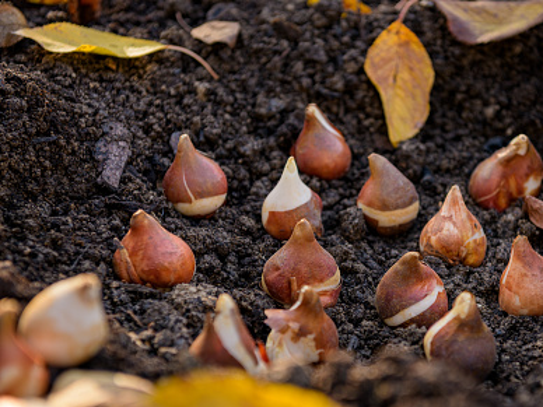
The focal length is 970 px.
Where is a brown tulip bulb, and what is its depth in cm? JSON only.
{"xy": [462, 339], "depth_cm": 43.0}
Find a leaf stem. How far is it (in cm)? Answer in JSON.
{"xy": [195, 58], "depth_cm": 57.0}
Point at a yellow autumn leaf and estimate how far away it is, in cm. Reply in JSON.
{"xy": [400, 80], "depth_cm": 56.9}
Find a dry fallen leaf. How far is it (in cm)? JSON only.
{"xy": [98, 42], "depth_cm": 54.3}
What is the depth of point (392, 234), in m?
0.527
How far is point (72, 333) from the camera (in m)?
0.375
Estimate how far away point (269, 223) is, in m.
0.508
